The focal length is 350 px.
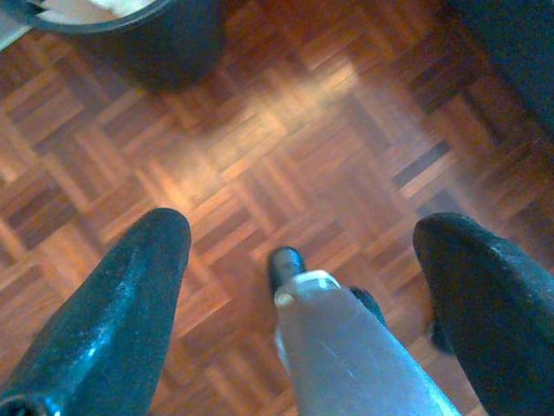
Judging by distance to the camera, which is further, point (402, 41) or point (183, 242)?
point (402, 41)

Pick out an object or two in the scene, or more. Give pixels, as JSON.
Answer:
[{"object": "bin", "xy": [165, 44]}]

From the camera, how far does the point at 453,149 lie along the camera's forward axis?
0.648 meters

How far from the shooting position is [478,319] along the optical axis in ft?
0.241

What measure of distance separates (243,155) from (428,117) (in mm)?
350

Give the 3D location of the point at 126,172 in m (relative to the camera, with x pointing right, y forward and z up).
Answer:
(-0.283, 0.646, 0.066)

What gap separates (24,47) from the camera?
644 millimetres

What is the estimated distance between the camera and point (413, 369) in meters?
0.155

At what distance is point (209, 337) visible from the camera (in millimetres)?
639

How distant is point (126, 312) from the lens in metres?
0.062

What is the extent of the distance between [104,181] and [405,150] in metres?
0.560

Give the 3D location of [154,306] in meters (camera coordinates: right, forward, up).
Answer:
(-0.026, 0.072, -0.020)

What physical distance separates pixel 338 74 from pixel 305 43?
0.274 ft

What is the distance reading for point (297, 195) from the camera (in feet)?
2.117

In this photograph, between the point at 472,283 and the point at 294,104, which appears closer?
the point at 472,283

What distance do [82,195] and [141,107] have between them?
0.196 metres

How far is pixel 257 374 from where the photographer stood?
0.637 metres

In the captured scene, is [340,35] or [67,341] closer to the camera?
[67,341]
